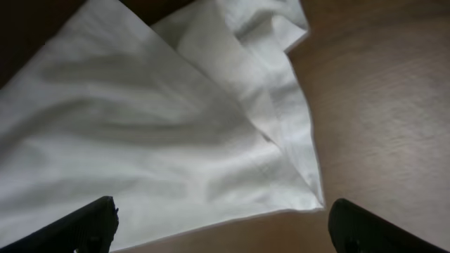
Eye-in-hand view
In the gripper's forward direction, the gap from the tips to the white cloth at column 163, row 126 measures 3.0 inches.
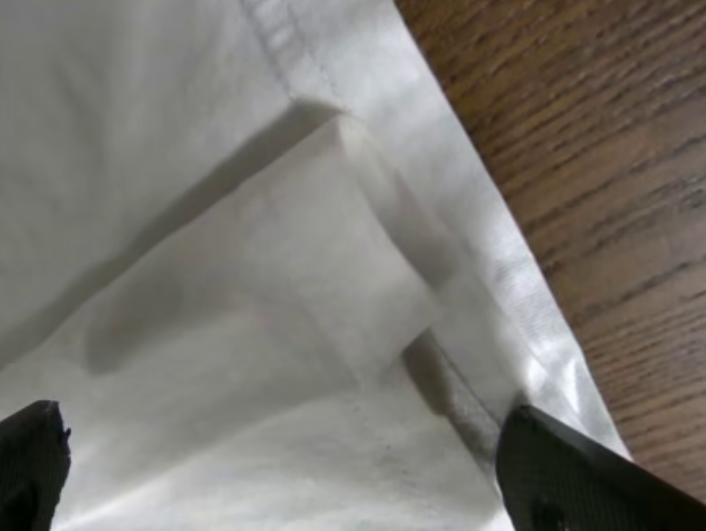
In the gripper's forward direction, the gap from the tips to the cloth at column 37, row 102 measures 1.5 inches.
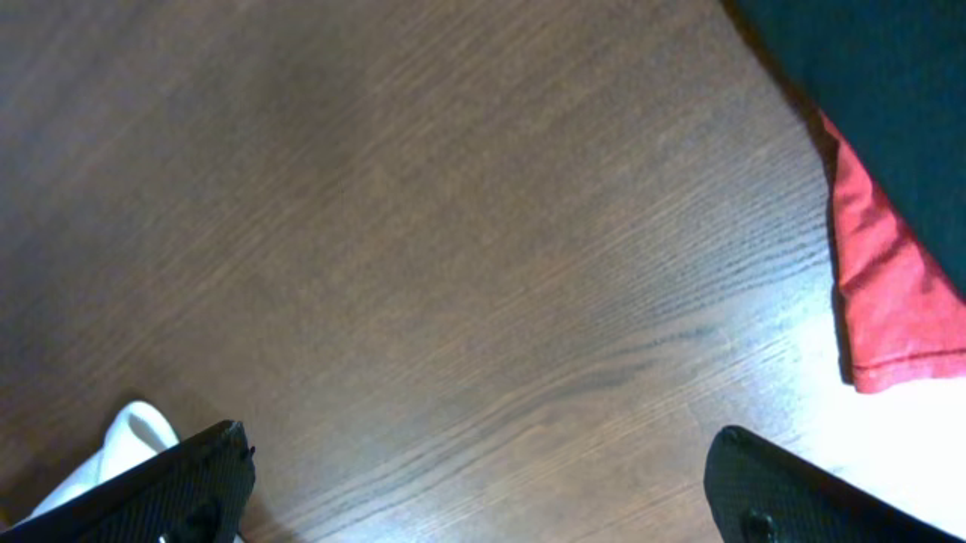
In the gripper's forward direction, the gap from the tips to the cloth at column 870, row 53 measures 5.9 inches.
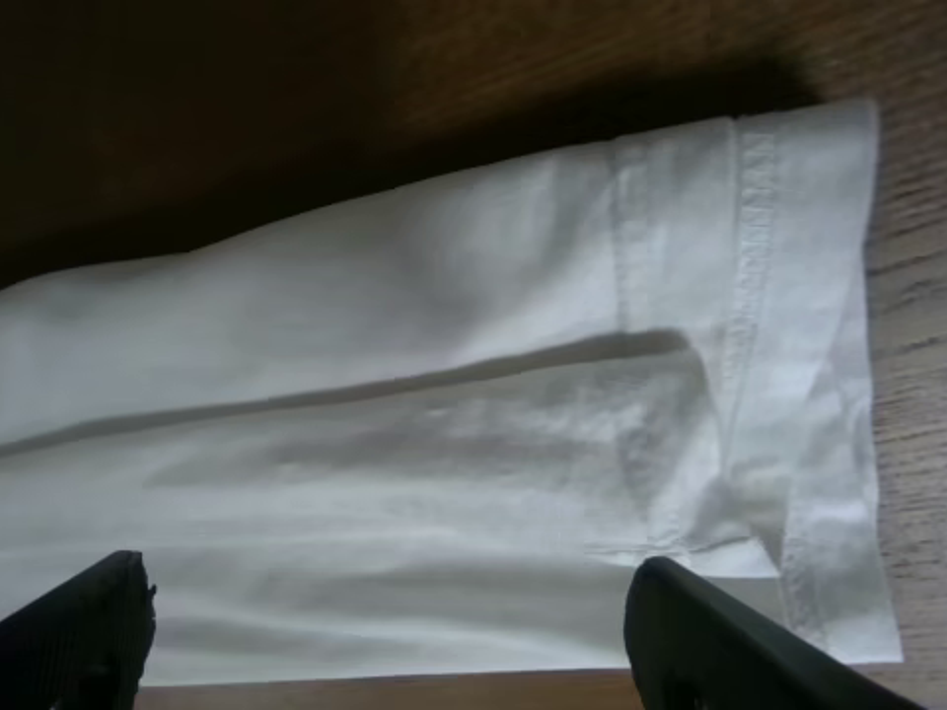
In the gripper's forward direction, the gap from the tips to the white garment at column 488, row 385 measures 2.2 inches.
